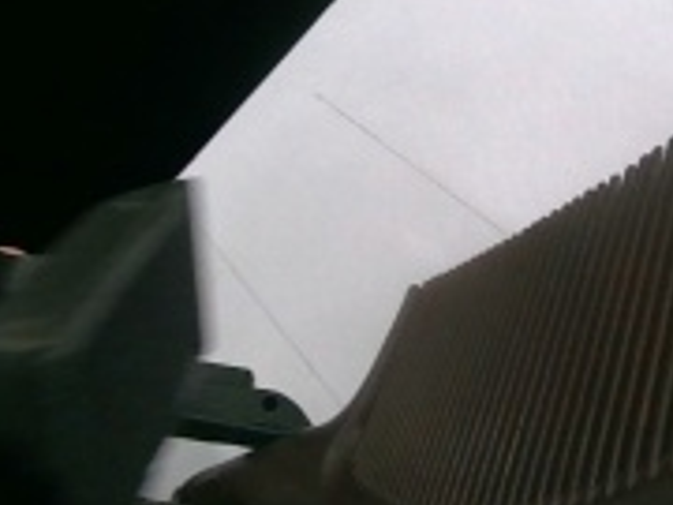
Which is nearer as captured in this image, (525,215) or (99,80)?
(525,215)

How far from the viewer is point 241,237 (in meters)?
0.420

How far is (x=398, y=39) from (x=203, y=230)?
144 millimetres

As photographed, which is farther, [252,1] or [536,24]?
[252,1]

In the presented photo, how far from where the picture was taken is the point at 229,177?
17.77 inches

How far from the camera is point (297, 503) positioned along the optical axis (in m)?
0.149

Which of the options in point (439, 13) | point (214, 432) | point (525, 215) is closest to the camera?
point (214, 432)

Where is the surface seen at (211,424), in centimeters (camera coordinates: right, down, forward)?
(-2.5, 3.5, 17.4)

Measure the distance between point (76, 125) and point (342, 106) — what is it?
80.6 centimetres

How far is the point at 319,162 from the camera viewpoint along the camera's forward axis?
1.337 ft

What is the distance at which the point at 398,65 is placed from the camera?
40.5 cm

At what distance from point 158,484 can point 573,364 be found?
0.995 ft

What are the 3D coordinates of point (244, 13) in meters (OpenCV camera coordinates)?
(-0.131, -0.348, 1.177)

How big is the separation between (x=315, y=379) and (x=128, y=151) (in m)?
0.914

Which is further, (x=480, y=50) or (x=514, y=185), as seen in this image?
(x=480, y=50)

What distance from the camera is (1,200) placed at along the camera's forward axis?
3.715 ft

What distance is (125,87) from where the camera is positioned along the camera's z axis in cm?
114.4

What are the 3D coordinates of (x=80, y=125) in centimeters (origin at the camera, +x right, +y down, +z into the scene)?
(-34.4, -17.5, 113.8)

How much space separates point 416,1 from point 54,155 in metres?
0.835

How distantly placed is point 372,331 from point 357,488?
213 millimetres

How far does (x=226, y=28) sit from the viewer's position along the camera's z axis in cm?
117.7

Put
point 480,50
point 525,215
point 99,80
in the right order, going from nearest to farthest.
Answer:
1. point 525,215
2. point 480,50
3. point 99,80

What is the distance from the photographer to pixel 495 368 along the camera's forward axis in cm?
10.8
